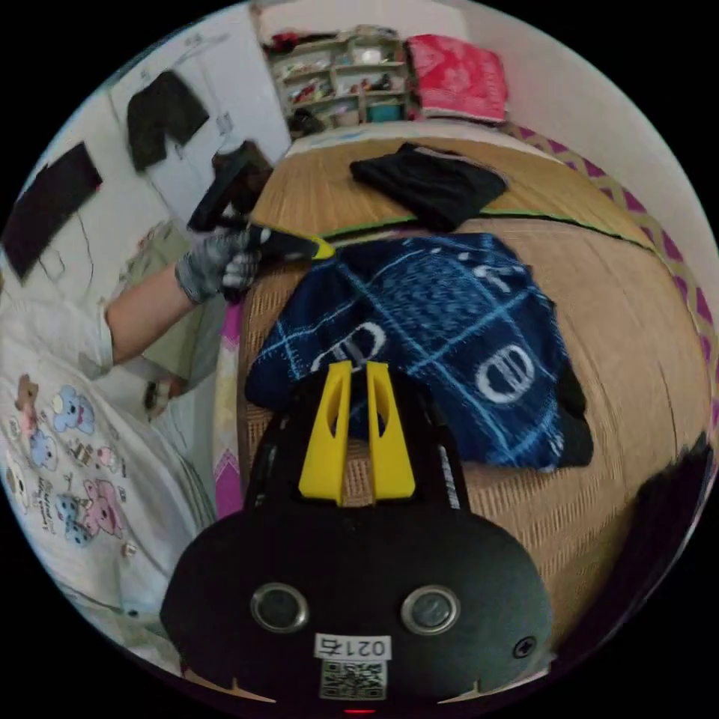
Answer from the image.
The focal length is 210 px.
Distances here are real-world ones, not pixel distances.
spatial distance pixel (390, 499) to pixel (438, 517): 0.7 in
pixel (405, 487) depth value: 2.4 in
pixel (315, 513) / pixel (320, 539) distance: 0.3 in
lens-to-pixel (438, 517) distance: 1.8 in
camera-to-pixel (315, 513) distance: 1.9 in
pixel (390, 499) z distance from camera: 2.3 in
